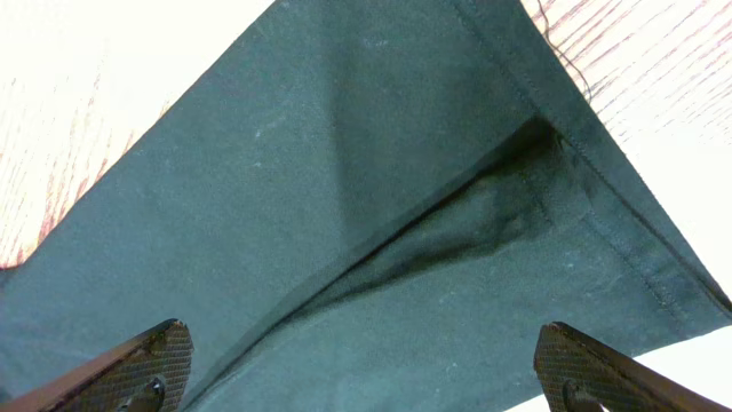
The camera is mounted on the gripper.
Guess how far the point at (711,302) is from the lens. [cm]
19.0
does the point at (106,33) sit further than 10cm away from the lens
yes
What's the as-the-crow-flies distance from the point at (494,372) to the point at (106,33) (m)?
0.295
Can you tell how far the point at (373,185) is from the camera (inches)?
7.7
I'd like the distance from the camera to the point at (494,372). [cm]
23.8
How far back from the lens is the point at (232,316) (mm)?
258
